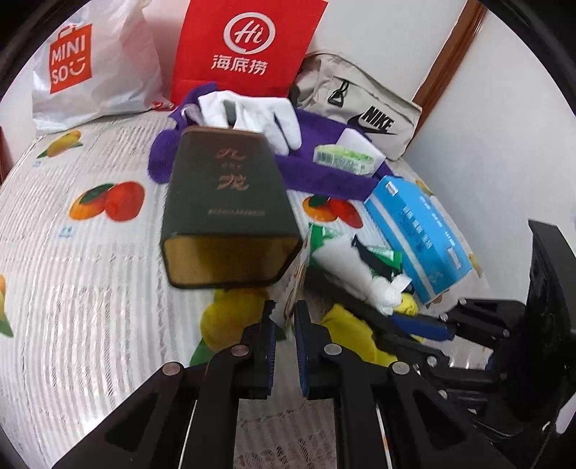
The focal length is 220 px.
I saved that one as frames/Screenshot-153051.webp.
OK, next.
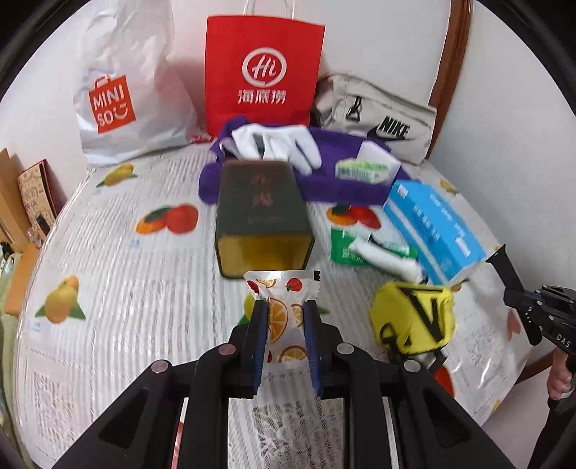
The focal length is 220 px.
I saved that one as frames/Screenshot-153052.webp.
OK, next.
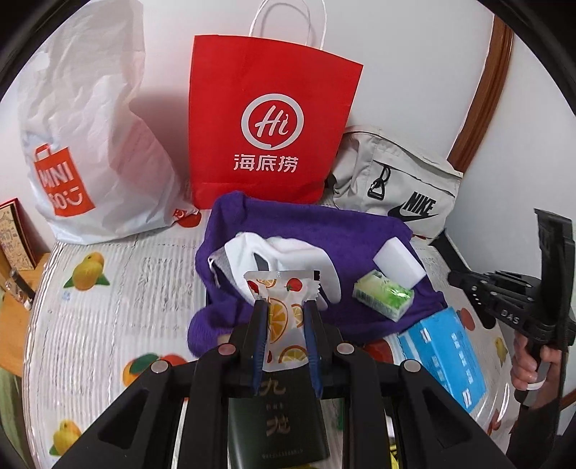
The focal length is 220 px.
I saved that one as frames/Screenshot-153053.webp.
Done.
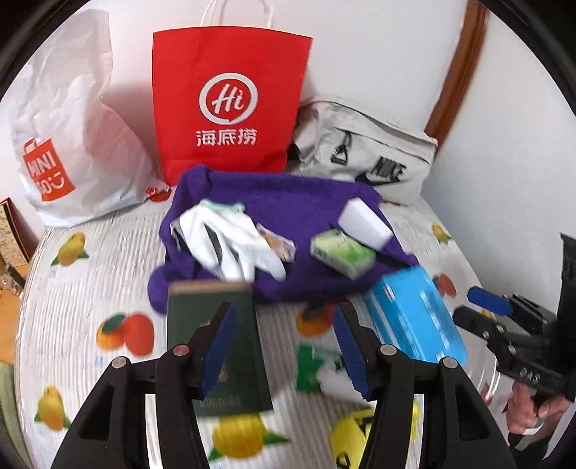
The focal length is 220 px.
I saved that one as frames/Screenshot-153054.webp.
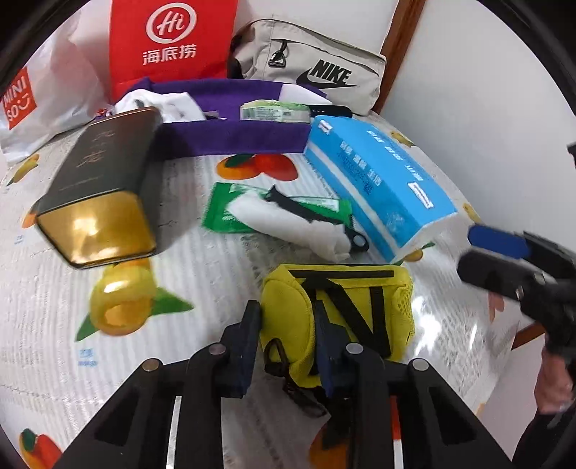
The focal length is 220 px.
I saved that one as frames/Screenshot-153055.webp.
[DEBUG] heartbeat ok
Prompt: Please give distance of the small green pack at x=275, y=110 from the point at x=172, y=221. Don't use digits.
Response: Sixteen centimetres.

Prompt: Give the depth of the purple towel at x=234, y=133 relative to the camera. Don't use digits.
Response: Twenty centimetres.

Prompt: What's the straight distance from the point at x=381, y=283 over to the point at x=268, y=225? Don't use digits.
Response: Nine centimetres.

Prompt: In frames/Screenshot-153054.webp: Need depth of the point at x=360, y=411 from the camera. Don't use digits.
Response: Eighteen centimetres.

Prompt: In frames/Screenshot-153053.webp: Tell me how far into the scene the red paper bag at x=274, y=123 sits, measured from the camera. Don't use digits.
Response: Twenty-six centimetres.

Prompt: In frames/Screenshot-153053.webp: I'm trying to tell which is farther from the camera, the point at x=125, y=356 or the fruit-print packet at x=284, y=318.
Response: The point at x=125, y=356.

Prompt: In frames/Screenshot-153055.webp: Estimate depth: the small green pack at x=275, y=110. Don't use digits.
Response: Twenty centimetres.

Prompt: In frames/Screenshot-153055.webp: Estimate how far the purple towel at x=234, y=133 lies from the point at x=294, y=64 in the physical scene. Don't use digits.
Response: Twenty-six centimetres.

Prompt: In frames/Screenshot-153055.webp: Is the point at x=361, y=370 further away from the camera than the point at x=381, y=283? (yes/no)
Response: No.

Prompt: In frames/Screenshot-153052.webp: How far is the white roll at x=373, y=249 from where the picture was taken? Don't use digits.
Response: Twenty-one centimetres.

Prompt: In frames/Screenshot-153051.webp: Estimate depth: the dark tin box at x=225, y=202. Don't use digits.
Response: Twelve centimetres.

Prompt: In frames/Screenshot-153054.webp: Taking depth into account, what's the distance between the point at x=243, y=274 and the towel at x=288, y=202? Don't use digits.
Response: Seventeen centimetres.

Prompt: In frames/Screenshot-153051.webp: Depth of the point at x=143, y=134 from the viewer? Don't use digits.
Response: Twenty-two centimetres.

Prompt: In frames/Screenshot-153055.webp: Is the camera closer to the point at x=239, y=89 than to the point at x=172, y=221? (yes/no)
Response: No.

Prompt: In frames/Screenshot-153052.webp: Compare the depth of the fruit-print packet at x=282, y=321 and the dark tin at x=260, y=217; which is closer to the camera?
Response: The fruit-print packet.

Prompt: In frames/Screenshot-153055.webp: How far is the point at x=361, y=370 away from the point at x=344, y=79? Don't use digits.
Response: Forty-nine centimetres.

